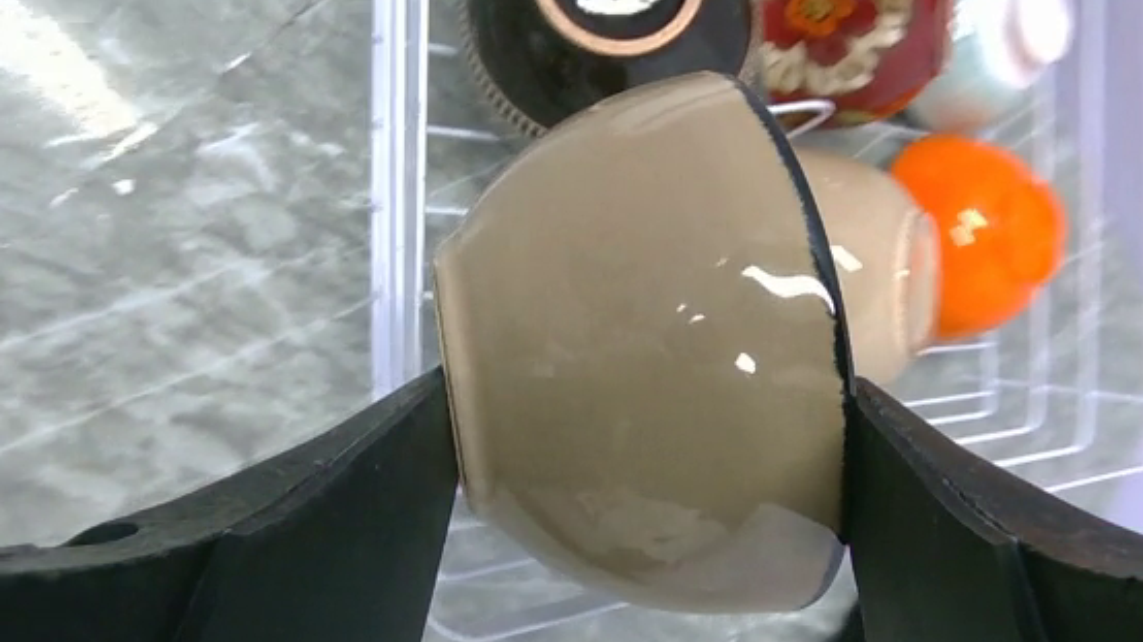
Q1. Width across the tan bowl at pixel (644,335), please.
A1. approx. 67 millimetres

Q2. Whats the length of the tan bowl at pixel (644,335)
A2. approx. 94 millimetres

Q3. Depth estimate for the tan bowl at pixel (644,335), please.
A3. approx. 130 millimetres

